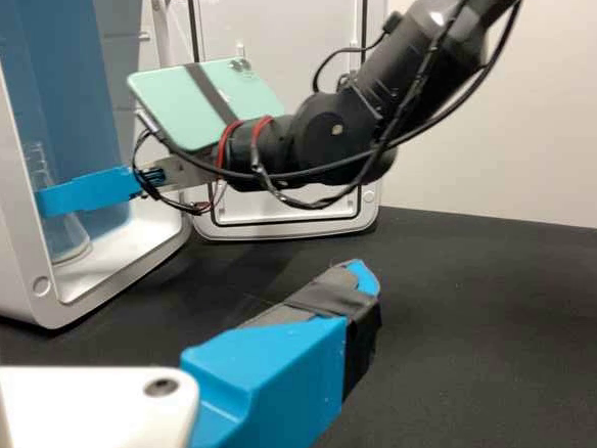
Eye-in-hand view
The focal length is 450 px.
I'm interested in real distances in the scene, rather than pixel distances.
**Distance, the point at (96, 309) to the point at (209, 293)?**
11.9 cm

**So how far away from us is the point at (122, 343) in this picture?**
43.2 cm

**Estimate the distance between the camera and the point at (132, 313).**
48.2 cm

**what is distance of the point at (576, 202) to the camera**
67.6 cm

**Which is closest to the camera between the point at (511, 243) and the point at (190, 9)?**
the point at (190, 9)

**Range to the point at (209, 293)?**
51.8 cm

